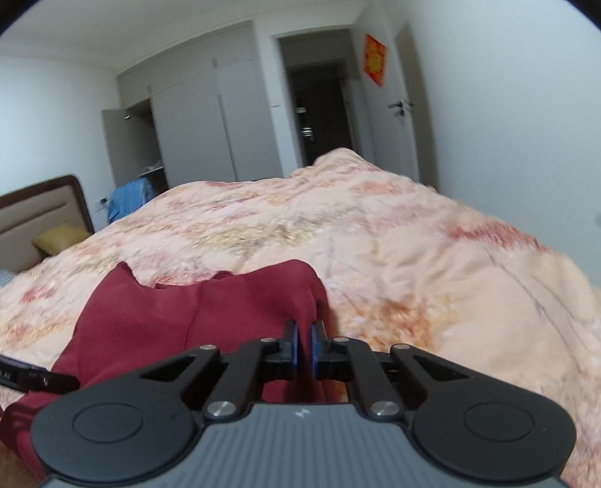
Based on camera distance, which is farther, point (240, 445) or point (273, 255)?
point (273, 255)

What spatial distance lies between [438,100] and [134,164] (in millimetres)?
3412

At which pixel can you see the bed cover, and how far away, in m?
(412, 263), 0.303 m

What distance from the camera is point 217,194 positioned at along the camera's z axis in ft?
4.885

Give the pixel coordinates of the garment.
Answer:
(168, 318)

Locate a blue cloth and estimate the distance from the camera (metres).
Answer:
(126, 198), 2.449 metres

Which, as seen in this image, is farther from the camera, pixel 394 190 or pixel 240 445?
pixel 394 190

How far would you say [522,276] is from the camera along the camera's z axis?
0.201 meters

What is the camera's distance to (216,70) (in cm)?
244.2

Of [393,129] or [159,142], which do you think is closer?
[393,129]

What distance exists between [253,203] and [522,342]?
841 mm

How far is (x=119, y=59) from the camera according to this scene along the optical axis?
222.8 cm

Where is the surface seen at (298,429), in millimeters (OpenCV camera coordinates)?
(-1, 35, 50)

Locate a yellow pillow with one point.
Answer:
[60,240]

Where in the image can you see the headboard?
(37, 210)

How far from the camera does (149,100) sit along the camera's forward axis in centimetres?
260.7

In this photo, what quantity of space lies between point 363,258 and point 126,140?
11.846ft

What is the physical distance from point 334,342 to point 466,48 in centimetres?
210.3

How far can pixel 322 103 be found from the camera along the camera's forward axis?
13.147 ft

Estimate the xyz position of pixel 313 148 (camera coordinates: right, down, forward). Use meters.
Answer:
(0.176, -1.772, 4.229)

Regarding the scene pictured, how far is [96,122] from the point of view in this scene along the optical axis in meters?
2.181

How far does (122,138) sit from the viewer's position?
2649 mm
